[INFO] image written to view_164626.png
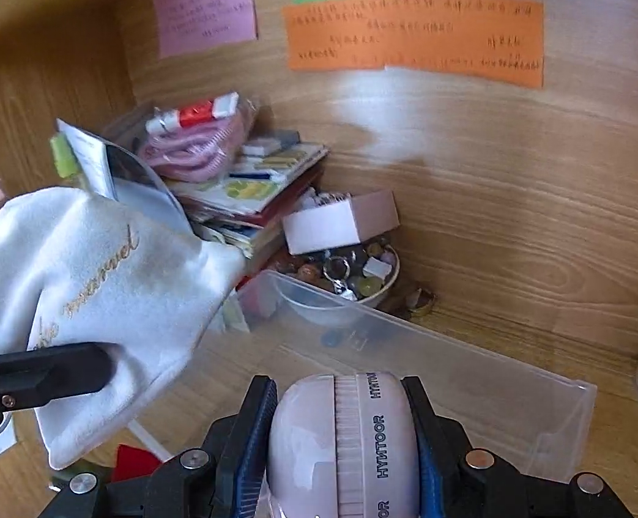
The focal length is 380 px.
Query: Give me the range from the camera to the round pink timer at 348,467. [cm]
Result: 7 cm
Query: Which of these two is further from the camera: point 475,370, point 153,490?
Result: point 475,370
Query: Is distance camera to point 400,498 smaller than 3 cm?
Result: no
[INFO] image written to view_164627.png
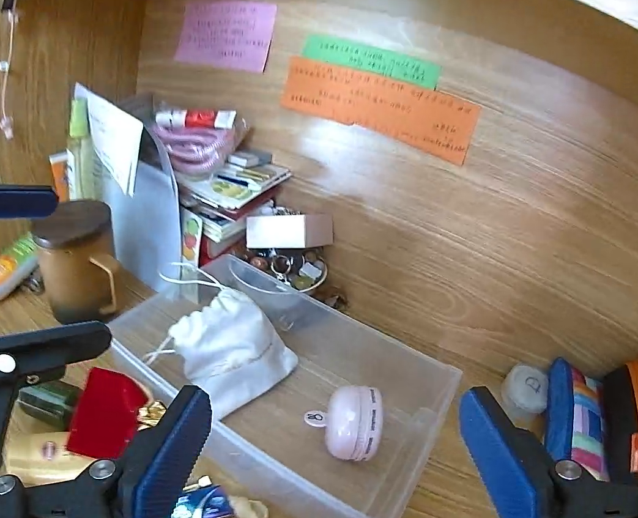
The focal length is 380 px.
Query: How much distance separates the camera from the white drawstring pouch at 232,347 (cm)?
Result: 30 cm
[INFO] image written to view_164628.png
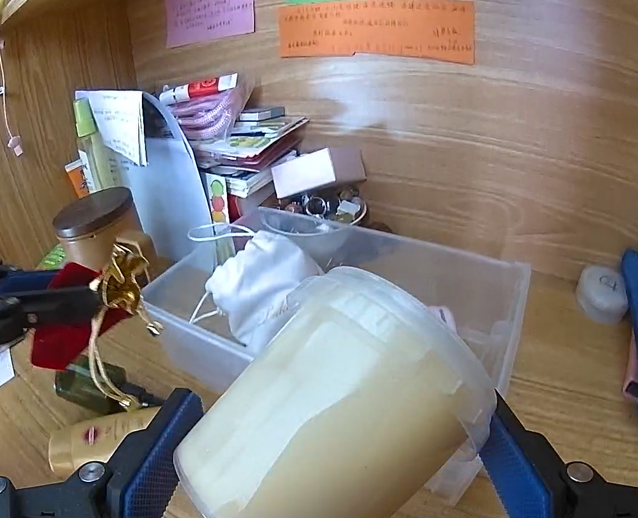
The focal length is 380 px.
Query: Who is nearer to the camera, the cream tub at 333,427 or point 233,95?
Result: the cream tub at 333,427
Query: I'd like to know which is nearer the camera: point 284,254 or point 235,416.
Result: point 235,416
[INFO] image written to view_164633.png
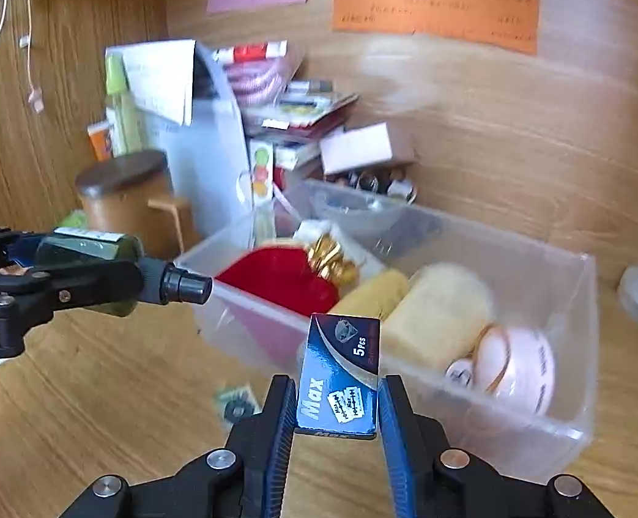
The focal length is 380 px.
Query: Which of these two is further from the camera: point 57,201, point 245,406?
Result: point 57,201
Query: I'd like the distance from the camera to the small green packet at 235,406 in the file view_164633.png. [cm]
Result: 21 cm
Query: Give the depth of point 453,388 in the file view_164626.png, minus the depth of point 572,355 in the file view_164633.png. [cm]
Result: 5 cm
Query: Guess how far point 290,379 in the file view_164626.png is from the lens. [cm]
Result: 30 cm
